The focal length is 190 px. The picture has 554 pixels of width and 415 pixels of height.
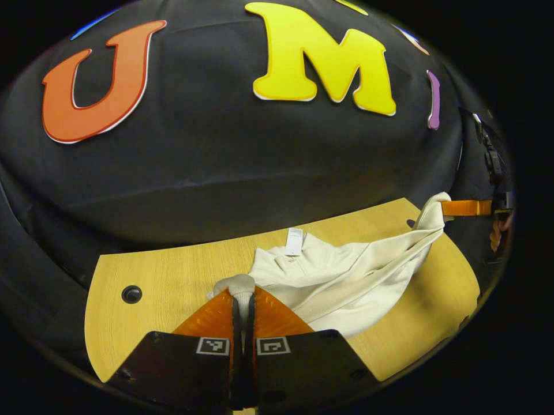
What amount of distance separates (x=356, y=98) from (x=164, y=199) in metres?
0.42

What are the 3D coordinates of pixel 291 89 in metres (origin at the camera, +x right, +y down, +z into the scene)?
(0.032, -0.209, 0.235)

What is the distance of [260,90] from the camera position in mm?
224

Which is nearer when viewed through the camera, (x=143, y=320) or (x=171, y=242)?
(x=143, y=320)

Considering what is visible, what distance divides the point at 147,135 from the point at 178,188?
120 mm

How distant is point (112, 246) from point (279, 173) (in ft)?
1.43

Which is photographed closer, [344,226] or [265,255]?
[265,255]

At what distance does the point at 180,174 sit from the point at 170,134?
0.08m

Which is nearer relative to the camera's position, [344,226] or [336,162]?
[336,162]

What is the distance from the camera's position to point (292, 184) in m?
0.36

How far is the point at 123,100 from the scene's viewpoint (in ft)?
0.51

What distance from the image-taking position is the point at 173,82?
0.17 meters

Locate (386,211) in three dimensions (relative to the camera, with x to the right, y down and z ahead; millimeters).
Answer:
(374, 14, 545)

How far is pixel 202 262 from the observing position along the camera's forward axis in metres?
0.34

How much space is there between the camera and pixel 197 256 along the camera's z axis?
0.36 m

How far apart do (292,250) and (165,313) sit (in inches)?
11.61

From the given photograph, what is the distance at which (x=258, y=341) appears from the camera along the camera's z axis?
0.06 meters

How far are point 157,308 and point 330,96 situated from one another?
0.53 metres

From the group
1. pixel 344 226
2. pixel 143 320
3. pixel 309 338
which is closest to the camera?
pixel 309 338

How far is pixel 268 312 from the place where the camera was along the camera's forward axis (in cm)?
9.9

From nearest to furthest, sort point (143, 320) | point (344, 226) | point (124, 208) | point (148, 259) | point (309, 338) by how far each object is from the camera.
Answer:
point (309, 338), point (143, 320), point (124, 208), point (148, 259), point (344, 226)

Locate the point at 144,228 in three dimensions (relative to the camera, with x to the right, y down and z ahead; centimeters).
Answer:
(-27.1, 4.9, 30.8)

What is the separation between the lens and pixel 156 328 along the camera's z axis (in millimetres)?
199
